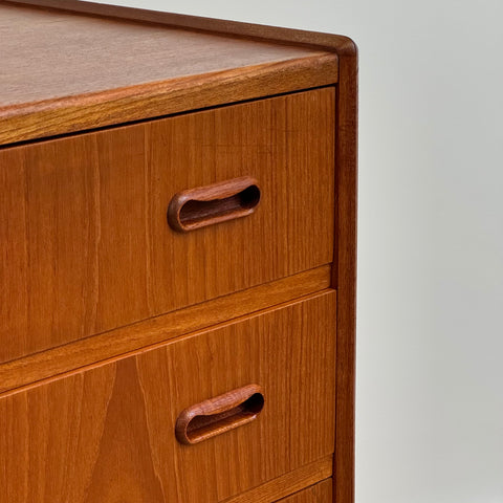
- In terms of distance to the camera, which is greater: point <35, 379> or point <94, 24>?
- point <94, 24>
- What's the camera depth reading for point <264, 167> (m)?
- around 1.53 metres
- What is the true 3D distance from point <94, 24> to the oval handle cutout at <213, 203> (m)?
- around 0.29 metres
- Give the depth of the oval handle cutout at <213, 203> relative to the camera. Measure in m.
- around 1.53 metres
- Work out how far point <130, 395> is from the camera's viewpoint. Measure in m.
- around 1.49 metres
